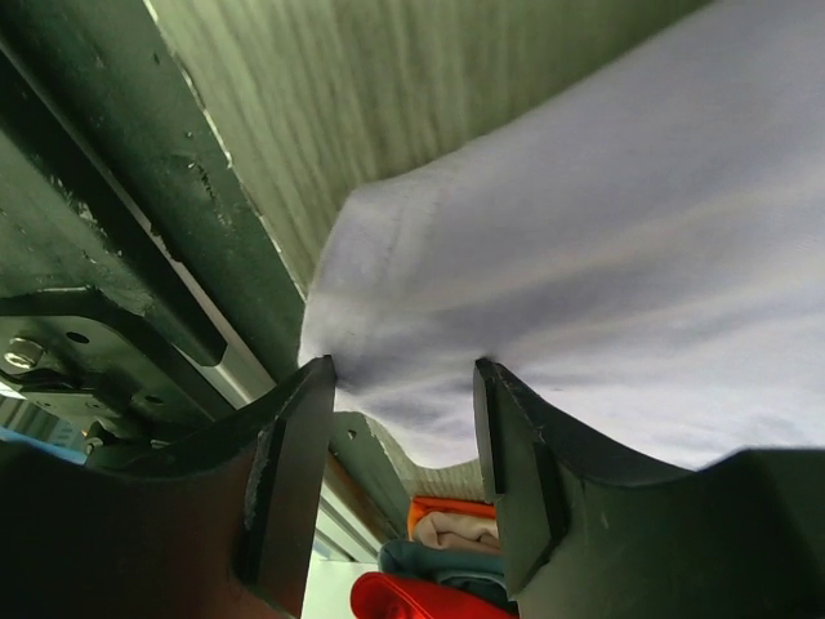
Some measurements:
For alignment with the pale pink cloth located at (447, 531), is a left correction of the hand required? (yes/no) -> no
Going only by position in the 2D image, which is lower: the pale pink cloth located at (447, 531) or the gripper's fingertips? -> the pale pink cloth located at (447, 531)
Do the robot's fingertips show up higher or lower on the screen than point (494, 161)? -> lower
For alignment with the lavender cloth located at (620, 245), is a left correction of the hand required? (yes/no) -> no
